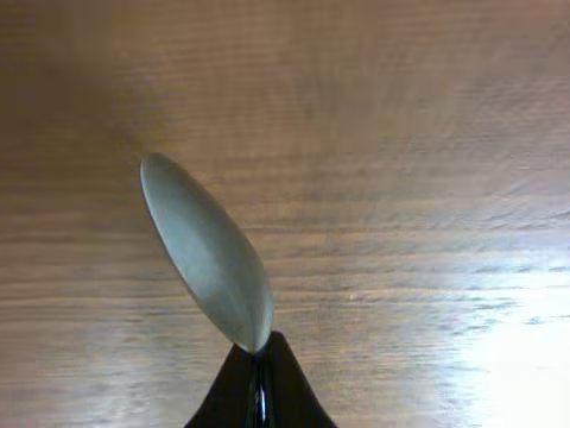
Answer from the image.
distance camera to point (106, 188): 11.7 cm
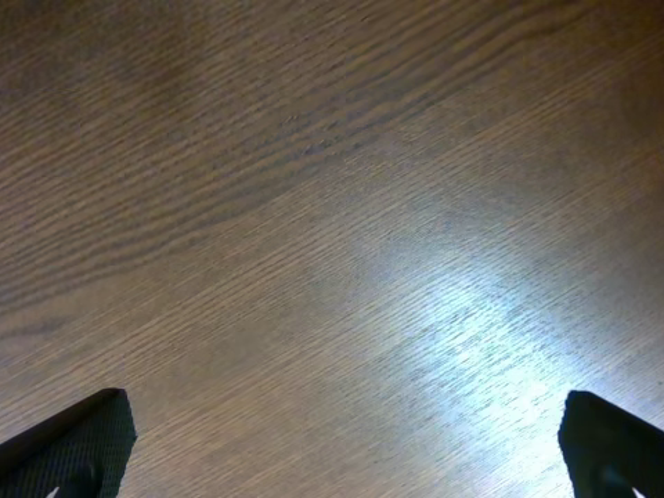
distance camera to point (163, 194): 19.9 cm
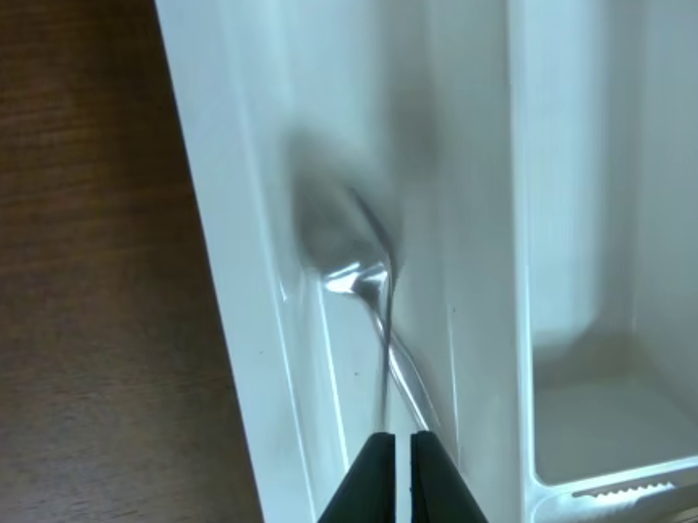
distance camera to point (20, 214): 20.0 cm
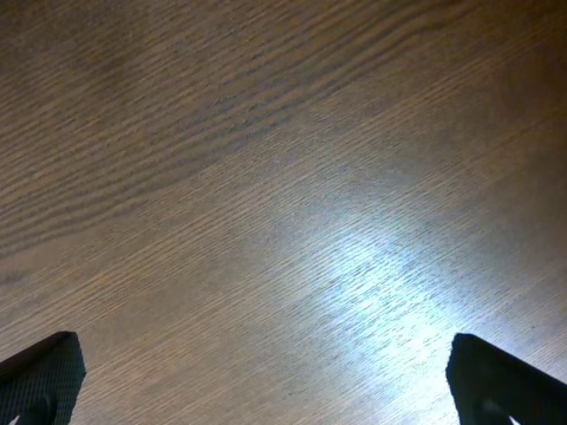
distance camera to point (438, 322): 27.5 cm
